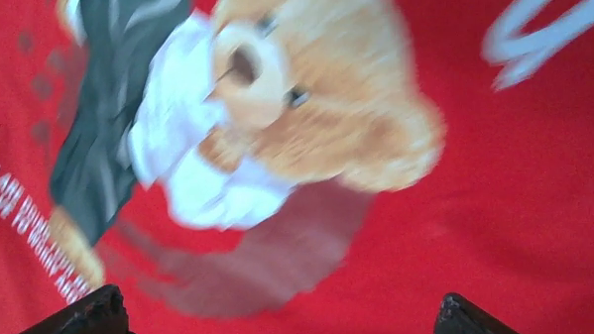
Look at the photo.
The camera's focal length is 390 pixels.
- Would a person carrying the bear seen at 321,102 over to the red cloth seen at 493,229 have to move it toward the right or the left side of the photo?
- Right
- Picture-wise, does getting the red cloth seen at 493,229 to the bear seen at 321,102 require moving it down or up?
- Up
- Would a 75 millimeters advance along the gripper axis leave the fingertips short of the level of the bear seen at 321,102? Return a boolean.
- True
